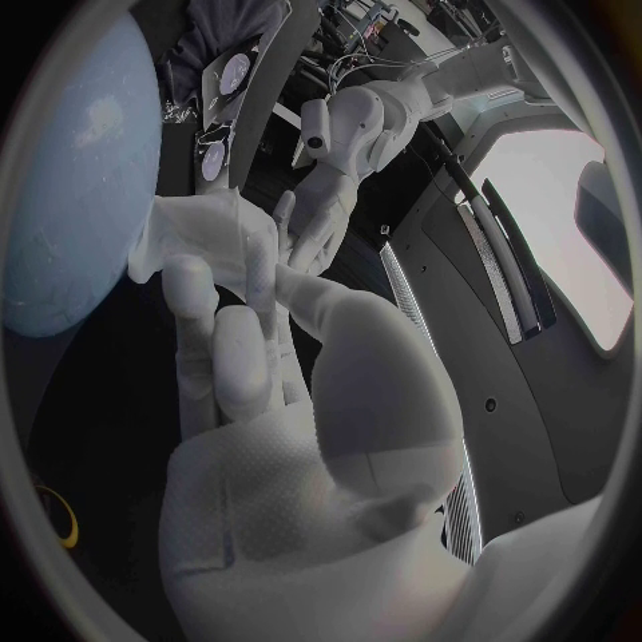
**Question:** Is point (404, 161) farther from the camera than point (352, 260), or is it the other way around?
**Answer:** Point (404, 161)

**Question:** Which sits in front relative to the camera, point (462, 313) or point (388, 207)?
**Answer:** Point (462, 313)

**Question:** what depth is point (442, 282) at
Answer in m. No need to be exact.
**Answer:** 1.5 meters

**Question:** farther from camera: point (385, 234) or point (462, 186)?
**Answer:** Point (385, 234)

